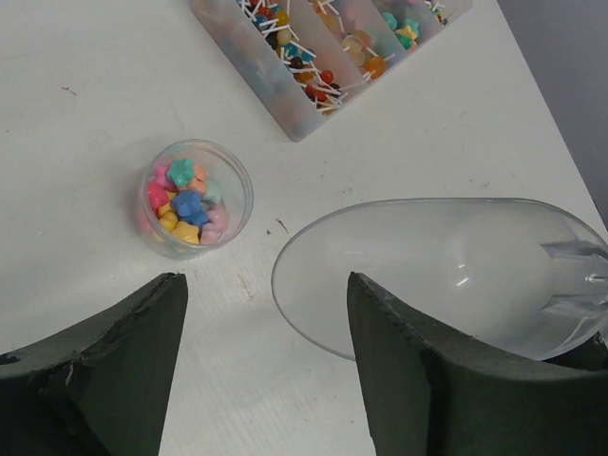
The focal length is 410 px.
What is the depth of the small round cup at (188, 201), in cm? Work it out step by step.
Actual span: about 9.7 cm
Edges: (147, 243), (234, 157)
Apparent span = sqrt((234 - 147)^2 + (243 - 157)^2) = 122 px
Depth = focal length * actual span / apparent span = 410 * 9.7 / 122 = 32.6 cm
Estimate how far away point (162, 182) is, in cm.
31.3
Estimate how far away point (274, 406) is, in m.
0.351
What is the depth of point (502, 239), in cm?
15.2
